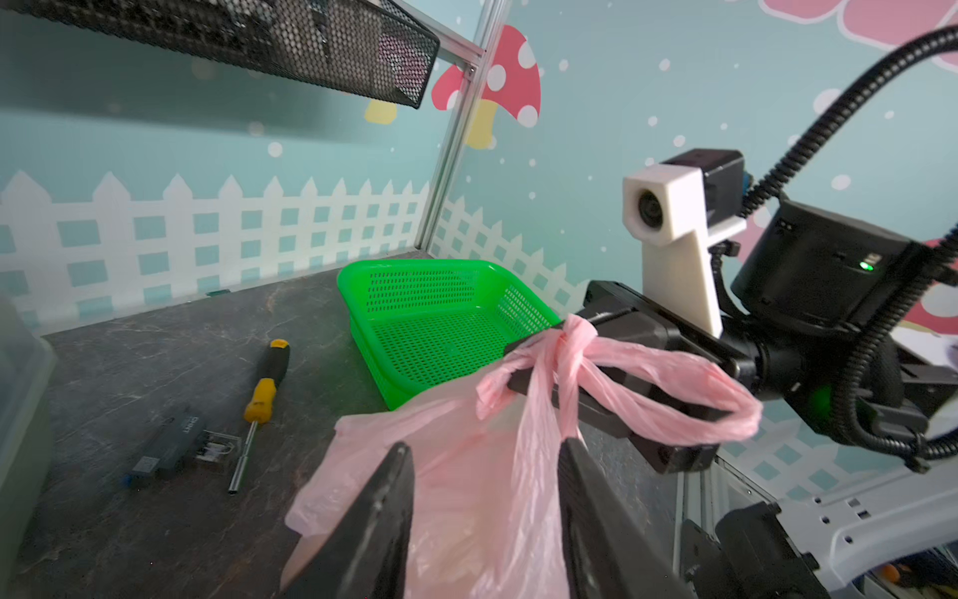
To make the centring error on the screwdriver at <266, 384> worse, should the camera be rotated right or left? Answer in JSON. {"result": "right"}
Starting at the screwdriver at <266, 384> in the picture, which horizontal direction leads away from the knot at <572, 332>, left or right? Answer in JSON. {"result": "left"}
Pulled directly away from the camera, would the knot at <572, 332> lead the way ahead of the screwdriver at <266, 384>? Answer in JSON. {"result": "no"}
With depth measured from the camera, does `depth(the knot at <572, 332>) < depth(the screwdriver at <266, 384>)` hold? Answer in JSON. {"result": "yes"}
